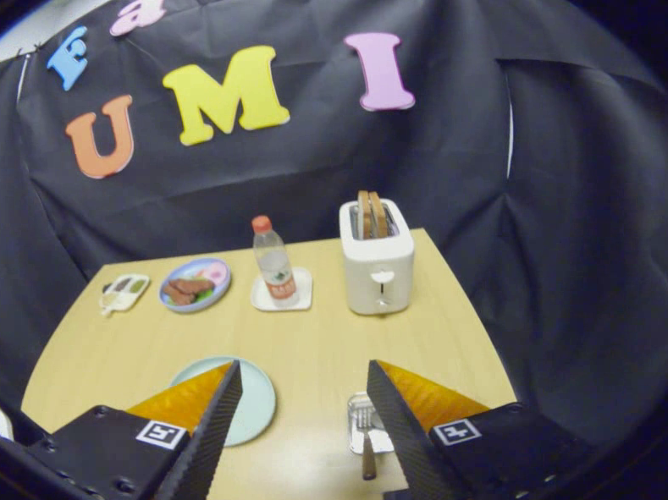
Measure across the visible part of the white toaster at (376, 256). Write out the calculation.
Actual span ~ 11.4 cm
Edges: (344, 259), (413, 253)
Apparent span = sqrt((413 - 344)**2 + (259 - 253)**2) = 69 px
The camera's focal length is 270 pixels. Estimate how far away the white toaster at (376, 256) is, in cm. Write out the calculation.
Distance from the camera = focal length * actual span / apparent span = 270 * 11.4 / 69 = 44.6 cm
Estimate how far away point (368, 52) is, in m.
0.559
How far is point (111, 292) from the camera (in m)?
0.662
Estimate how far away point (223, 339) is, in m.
0.510
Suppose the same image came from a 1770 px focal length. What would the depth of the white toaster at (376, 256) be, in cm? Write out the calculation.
Distance from the camera = focal length * actual span / apparent span = 1770 * 11.4 / 69 = 292.4 cm
